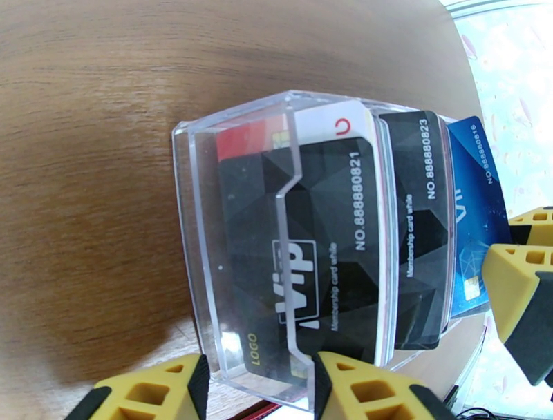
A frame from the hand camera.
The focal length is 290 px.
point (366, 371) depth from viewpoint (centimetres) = 7.1
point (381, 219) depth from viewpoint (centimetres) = 6.8
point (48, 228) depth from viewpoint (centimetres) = 7.4
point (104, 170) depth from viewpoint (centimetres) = 8.5
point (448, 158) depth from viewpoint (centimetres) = 8.2
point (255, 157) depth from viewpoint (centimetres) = 8.4
